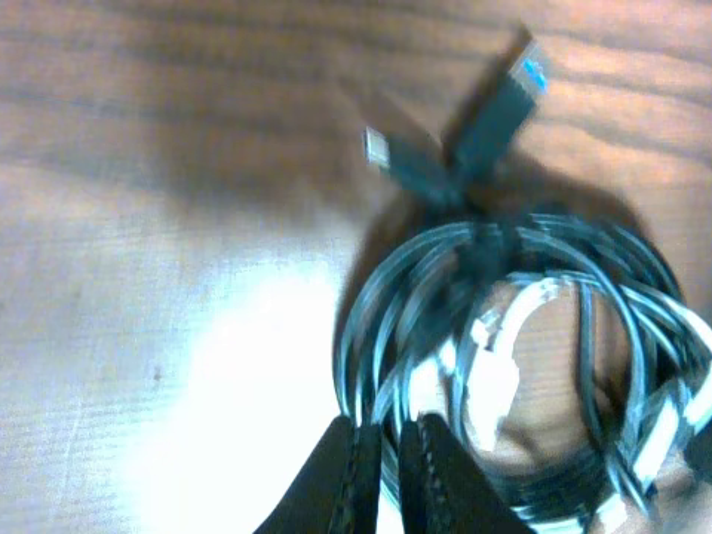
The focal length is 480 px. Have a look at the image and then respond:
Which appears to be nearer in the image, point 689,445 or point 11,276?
point 11,276

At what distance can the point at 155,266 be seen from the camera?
0.133 metres

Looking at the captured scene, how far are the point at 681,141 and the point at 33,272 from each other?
0.200 m

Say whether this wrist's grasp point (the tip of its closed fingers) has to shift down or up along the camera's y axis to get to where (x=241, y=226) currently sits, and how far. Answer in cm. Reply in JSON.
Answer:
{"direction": "up", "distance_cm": 4.5}

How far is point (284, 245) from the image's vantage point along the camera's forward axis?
0.455 feet

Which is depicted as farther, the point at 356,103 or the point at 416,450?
the point at 356,103

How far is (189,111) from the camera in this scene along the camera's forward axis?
126mm

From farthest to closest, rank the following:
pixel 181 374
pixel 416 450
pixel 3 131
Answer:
pixel 181 374 > pixel 3 131 > pixel 416 450

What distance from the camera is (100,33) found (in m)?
0.118

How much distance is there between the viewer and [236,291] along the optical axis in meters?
0.139

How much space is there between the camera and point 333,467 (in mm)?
71

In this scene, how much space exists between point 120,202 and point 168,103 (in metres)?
0.028

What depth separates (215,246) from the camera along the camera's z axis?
0.135 m

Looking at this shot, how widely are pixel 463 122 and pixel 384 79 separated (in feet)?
0.086

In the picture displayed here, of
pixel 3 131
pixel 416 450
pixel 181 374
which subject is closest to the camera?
pixel 416 450

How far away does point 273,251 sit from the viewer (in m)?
0.138

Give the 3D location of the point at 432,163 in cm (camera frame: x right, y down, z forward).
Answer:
(2.3, -3.0, 14.1)

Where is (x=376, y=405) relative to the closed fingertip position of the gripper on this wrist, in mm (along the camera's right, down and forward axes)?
(2, 8, 52)

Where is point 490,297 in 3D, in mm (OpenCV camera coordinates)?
(43, 10, 151)

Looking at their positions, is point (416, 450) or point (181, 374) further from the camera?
point (181, 374)

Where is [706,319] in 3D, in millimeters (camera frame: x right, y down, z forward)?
(135, 20, 177)

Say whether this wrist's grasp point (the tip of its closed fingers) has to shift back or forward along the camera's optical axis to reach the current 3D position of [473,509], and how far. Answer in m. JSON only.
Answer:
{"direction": "back", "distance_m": 0.036}

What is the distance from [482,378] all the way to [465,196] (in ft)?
0.197

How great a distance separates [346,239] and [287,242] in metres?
0.017

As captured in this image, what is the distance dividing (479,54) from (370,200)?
52 millimetres

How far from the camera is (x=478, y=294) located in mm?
149

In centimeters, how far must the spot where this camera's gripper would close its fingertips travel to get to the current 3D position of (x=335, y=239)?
6.3
